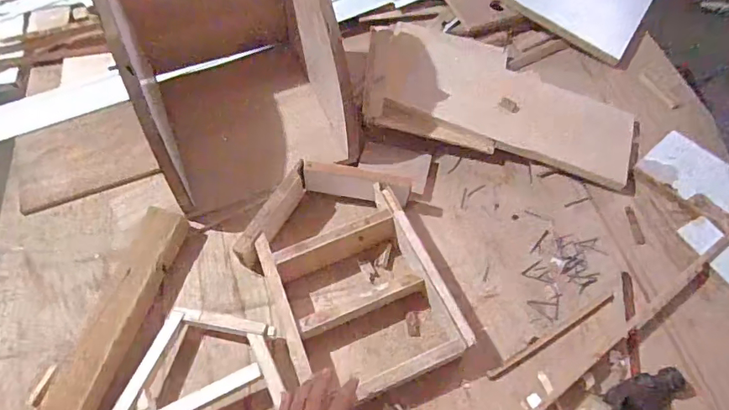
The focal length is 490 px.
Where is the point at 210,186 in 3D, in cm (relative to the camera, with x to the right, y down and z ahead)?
(-25.0, -2.9, 80.1)

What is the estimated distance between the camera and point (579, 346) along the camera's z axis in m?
0.668

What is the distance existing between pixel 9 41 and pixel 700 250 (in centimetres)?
130.3

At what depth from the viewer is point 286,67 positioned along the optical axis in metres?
0.913

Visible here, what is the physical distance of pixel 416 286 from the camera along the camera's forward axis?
68.7cm

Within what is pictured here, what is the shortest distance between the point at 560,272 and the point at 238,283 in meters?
0.476

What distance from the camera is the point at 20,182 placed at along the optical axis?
0.822 m

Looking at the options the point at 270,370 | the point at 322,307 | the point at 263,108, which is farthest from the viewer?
the point at 263,108

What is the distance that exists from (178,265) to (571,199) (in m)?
0.623

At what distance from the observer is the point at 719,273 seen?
707 millimetres

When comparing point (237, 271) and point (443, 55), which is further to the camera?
point (443, 55)

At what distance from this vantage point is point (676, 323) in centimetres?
69.2

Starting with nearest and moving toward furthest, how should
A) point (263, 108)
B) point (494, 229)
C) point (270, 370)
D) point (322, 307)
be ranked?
point (270, 370) < point (322, 307) < point (494, 229) < point (263, 108)

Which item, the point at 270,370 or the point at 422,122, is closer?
the point at 270,370

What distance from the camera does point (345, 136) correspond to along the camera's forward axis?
0.782 m

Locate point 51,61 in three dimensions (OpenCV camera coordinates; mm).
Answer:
(-644, -295, 1015)

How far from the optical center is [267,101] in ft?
2.898

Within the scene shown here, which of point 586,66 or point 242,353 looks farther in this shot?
point 586,66

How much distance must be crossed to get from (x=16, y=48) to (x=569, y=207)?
3.639 feet

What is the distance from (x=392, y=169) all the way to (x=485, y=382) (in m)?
0.363

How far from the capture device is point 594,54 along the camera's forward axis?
963 millimetres

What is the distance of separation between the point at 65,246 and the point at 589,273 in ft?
2.618

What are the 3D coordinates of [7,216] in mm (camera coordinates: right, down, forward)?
(-583, 19, 807)
